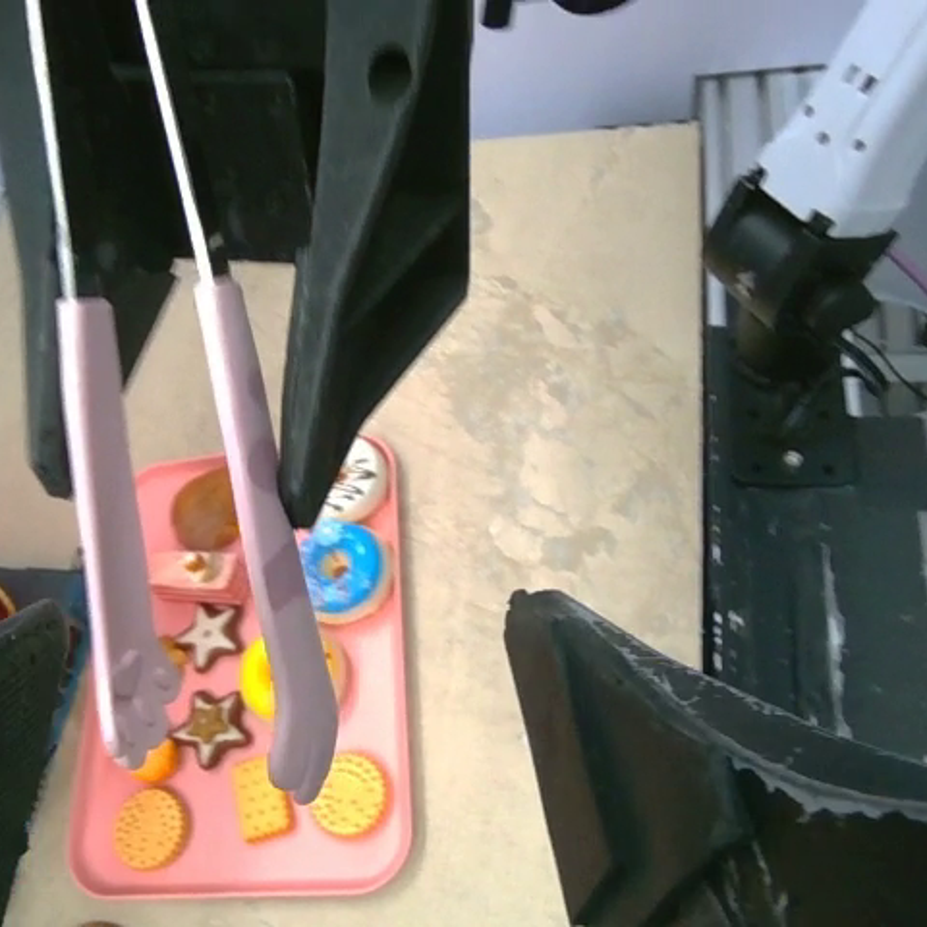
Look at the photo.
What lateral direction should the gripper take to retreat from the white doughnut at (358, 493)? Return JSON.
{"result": "left"}
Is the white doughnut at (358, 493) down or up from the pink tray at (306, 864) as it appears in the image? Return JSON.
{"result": "up"}
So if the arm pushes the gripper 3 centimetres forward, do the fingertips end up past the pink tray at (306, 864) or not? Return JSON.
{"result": false}
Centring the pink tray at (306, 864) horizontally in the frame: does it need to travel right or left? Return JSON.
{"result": "right"}
